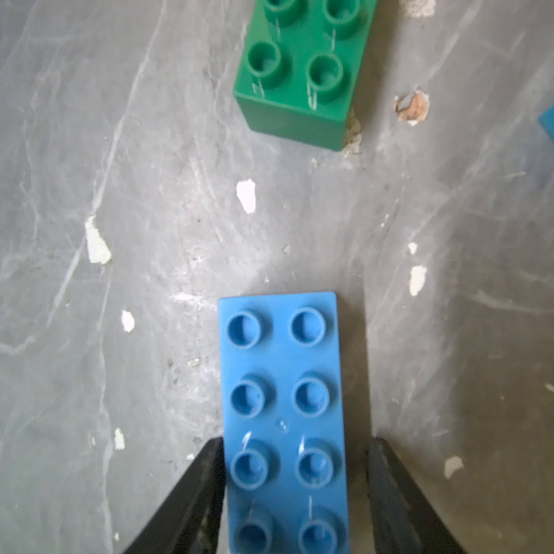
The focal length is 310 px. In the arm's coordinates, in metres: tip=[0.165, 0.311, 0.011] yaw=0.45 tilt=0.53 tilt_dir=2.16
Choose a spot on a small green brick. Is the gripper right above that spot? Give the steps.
Small green brick: at (305, 39)
Spot straight below the gripper: (291, 456)
Gap right in the image ≈ 0.004 m
Gap up in the image ≈ 0.108 m
Image right, in the arm's axes = (cos(yaw), sin(yaw)) = (cos(0.45), sin(0.45)) = (0.900, 0.435)
Image up, in the arm's axes = (-sin(yaw), cos(yaw)) = (-0.435, 0.900)
Move = gap right × image right + gap up × image up = 0.004 × (0.900, 0.435) + 0.108 × (-0.435, 0.900) = (-0.043, 0.099) m
Goal = tip + move = (0.165, 0.311) + (-0.043, 0.099) = (0.122, 0.410) m
Length of the move = √((-0.043)² + 0.099²) = 0.108 m
Lined up (within 0.02 m)? 0.108 ≥ 0.02, so no
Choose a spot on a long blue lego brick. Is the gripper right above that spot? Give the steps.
Long blue lego brick: at (280, 351)
Spot straight below the gripper: (291, 456)
Gap right in the image ≈ -0.001 m
Gap up in the image ≈ 0.032 m
Image right, in the arm's axes = (cos(yaw), sin(yaw)) = (cos(0.45), sin(0.45)) = (0.900, 0.435)
Image up, in the arm's axes = (-sin(yaw), cos(yaw)) = (-0.435, 0.900)
Move = gap right × image right + gap up × image up = -0.001 × (0.900, 0.435) + 0.032 × (-0.435, 0.900) = (-0.015, 0.028) m
Goal = tip + move = (0.165, 0.311) + (-0.015, 0.028) = (0.150, 0.339) m
Length of the move = √((-0.015)² + 0.028²) = 0.032 m
Lined up (within 0.02 m)? 0.032 ≥ 0.02, so no
